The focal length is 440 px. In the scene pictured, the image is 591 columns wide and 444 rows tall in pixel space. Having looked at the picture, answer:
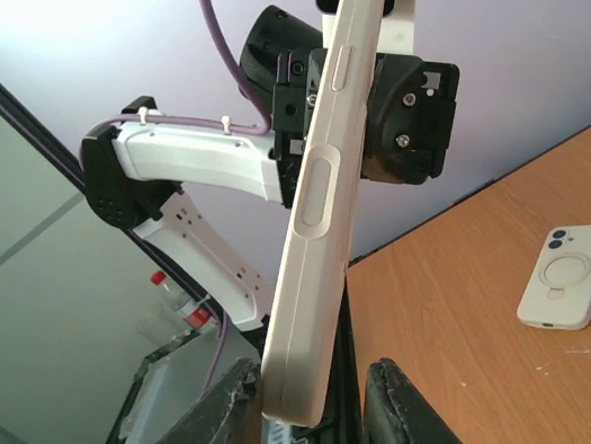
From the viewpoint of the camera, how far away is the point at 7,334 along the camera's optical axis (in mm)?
1213

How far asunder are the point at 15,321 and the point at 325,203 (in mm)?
1344

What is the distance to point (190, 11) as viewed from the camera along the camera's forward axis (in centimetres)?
70.5

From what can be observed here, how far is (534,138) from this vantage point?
776 mm

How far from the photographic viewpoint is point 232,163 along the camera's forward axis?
0.397 m

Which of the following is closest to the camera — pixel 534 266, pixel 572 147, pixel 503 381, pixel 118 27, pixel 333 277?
pixel 333 277

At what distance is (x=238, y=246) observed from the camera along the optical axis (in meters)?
0.922

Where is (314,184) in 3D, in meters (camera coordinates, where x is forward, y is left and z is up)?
(0.115, -0.005, 0.010)

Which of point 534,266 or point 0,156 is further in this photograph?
point 0,156

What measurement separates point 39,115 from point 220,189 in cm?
34.4

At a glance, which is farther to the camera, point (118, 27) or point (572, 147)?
point (118, 27)

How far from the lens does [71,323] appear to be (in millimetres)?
1176

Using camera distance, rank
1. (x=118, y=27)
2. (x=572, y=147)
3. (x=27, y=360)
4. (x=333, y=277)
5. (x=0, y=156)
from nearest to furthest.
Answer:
(x=333, y=277) → (x=572, y=147) → (x=118, y=27) → (x=0, y=156) → (x=27, y=360)

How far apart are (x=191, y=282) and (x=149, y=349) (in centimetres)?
33.2

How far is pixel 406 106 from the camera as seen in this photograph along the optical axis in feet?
0.753

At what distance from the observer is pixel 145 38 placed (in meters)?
0.728

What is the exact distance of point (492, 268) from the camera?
59.2 cm

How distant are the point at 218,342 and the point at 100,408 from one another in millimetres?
648

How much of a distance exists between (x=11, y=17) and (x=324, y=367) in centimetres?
85.9

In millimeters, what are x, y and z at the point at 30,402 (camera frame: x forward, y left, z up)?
(1333, 793, -542)

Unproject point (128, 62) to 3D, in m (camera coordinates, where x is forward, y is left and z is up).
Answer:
(0.749, 0.280, 0.268)

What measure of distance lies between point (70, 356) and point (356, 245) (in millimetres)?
879

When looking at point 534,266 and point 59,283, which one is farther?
point 59,283
